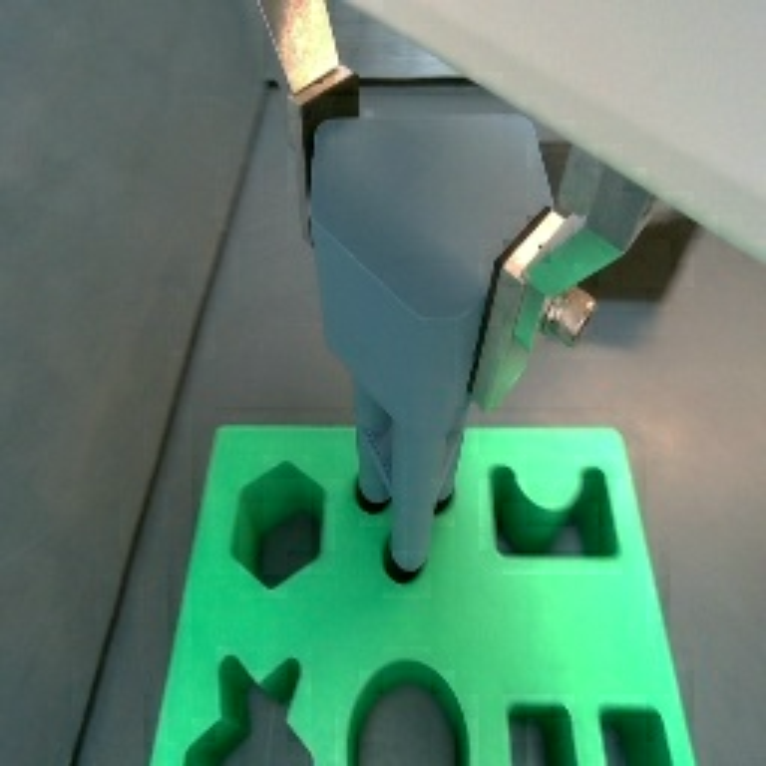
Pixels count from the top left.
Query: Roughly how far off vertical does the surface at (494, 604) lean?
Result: 90 degrees
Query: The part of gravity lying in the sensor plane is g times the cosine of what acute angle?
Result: 55 degrees
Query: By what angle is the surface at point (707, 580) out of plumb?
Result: 90 degrees
